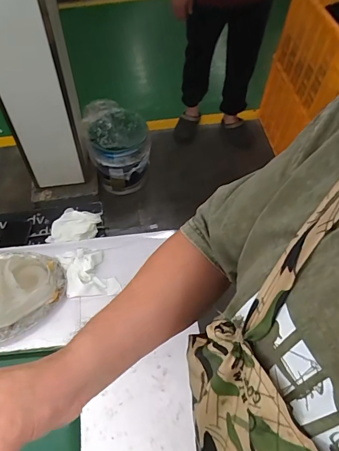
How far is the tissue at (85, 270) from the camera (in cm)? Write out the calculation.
Opposite edges: (66, 288), (122, 288)
Actual span ≈ 12.2 cm
Span in pixels = 122 - 66 = 56 px
Focal length ≈ 350 px
Distance = focal length × actual span / span in pixels = 350 × 12.2 / 56 = 76.2 cm
